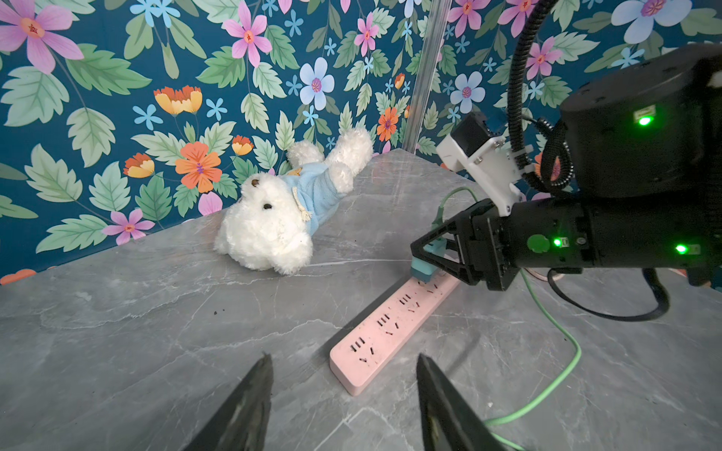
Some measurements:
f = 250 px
200 mm forward along the gripper axis — would that still leave it short of the pink power strip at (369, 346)? Answer in JSON.
Answer:
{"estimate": false}
Depth to the teal charger block, please. [mm] A rough figure will do. Answer in JSON.
Answer:
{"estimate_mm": 308}
Side offset from my fingertips to the pink power strip? [mm] A rough figure will do. Answer in JSON. Use signs: + is right.
Answer:
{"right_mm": 22}
Exercise: find the lateral displacement from the fingertips to the teal charger block. [mm] A rough figure will do. Answer in JSON. Count right as positive.
Answer:
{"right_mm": 92}
